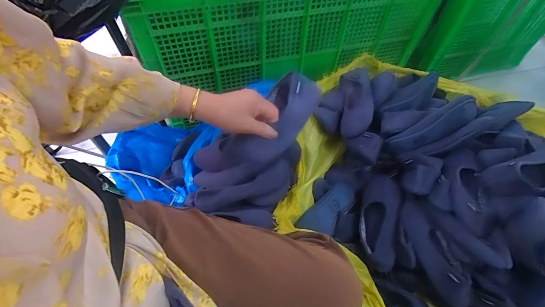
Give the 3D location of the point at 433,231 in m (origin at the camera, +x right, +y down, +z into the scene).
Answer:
(0.421, 0.203, 0.681)

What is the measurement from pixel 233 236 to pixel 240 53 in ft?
2.18

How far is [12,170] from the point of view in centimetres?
15.8

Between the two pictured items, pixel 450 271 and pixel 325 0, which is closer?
pixel 450 271

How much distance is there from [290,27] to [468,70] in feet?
3.51

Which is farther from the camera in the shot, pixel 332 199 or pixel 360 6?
pixel 360 6

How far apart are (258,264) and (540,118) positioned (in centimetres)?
117.2

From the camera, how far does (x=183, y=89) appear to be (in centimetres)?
39.2

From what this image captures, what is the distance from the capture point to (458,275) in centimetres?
57.9

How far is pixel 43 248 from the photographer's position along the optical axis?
15.6 centimetres

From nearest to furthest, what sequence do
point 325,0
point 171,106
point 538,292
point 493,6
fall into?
point 171,106
point 538,292
point 325,0
point 493,6

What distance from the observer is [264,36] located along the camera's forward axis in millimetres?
823

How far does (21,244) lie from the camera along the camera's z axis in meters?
0.15

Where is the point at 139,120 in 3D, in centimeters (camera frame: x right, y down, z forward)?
(-19.3, -4.8, 37.6)

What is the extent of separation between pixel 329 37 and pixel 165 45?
1.798ft

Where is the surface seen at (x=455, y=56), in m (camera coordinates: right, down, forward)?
(0.873, -0.460, 1.238)

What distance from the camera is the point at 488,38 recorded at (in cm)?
118.0

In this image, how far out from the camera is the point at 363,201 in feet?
2.52

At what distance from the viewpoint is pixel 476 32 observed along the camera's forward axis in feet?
3.80

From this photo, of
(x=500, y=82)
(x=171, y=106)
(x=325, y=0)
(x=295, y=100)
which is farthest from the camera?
(x=500, y=82)

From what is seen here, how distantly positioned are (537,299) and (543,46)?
6.183 feet

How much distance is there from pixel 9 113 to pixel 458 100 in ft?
2.81

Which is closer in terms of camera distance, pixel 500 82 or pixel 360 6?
pixel 360 6
